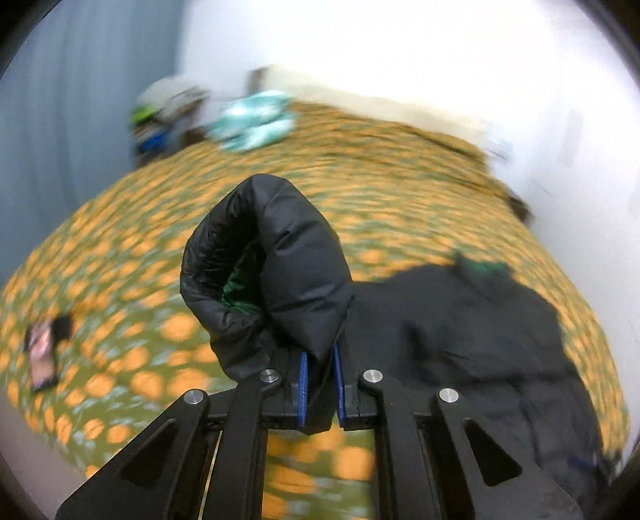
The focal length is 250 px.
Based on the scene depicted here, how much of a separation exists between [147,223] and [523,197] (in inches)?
103.04

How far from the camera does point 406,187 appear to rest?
0.981 metres

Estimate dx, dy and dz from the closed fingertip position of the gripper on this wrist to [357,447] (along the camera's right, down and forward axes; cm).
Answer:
(4.9, 19.0, 11.1)

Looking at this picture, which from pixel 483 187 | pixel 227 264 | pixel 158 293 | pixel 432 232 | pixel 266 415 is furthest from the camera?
pixel 483 187

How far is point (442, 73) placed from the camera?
1.217 metres

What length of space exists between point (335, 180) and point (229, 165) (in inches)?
17.14

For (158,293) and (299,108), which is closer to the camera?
(158,293)

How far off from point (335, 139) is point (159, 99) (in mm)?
1407

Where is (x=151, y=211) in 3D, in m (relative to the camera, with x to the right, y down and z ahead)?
(-0.468, -0.149, 0.572)

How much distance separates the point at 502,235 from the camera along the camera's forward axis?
77.0 cm

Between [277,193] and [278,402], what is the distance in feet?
0.277

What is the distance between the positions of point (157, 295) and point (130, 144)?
1.542 metres

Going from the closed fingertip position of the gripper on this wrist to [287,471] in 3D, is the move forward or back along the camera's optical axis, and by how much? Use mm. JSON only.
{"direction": "forward", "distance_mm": 79}

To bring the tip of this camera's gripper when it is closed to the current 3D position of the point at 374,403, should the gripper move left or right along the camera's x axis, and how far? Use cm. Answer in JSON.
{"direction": "right", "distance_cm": 1.8}

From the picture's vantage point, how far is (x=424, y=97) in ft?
4.216

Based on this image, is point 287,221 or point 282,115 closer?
point 287,221

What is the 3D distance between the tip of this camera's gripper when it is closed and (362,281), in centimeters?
35.6

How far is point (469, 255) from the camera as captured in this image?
0.614 metres

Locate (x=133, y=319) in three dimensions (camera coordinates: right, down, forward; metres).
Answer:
(-0.302, 0.090, 0.313)

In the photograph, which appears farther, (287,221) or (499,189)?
(499,189)

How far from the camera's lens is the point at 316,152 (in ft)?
3.684

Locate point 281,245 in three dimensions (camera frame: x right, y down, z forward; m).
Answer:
(-0.015, -0.008, 0.098)

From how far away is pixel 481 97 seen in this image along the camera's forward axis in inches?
49.37

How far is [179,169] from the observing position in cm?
82.3

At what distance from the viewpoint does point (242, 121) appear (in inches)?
45.12

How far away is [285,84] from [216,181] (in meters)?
1.124

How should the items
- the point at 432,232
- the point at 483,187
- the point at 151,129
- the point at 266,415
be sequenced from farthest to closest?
1. the point at 151,129
2. the point at 483,187
3. the point at 432,232
4. the point at 266,415
